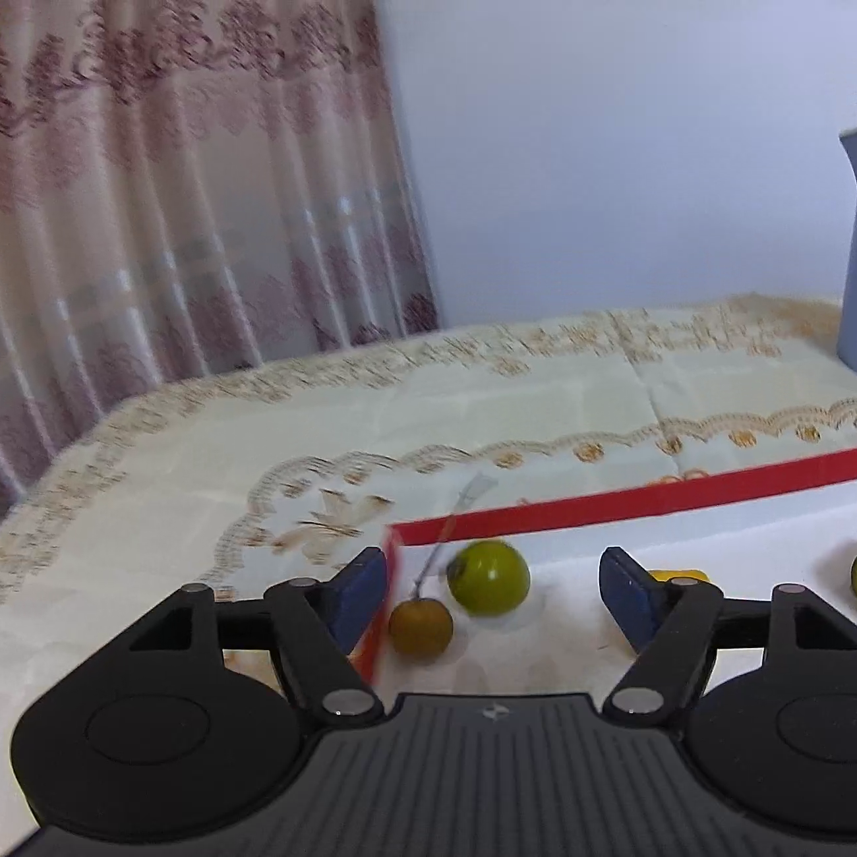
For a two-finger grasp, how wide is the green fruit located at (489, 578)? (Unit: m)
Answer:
0.034m.
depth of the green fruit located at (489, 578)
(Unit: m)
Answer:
0.199m.
